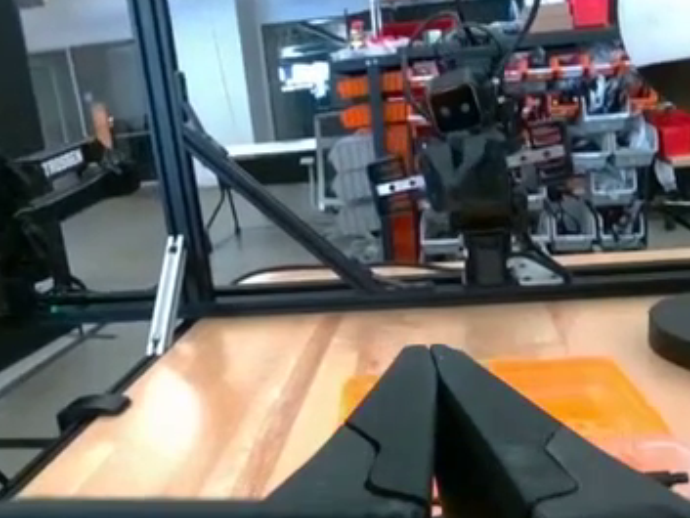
1. Is point (585, 247) farther from the camera than point (493, 75), or is it the other way around?
Point (585, 247), I'd say.
2. Estimate how far from the lens point (192, 32) is.
I'd estimate 4.93 meters.
3. What distance is point (180, 288) from the camera at?
The camera is 0.75 meters from point (180, 288).
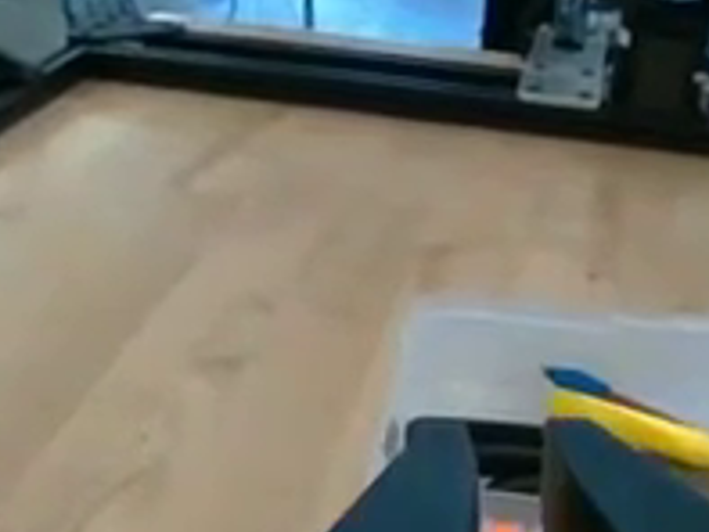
4. Is point (383, 152) farther from the camera than point (386, 368), or is it the other way around?
Point (383, 152), I'd say.
5. Estimate how far from the lens point (16, 303) is.
I'd estimate 0.50 meters.
6. What distance is point (203, 37) from the camera at?
The camera is 0.82 meters from point (203, 37).
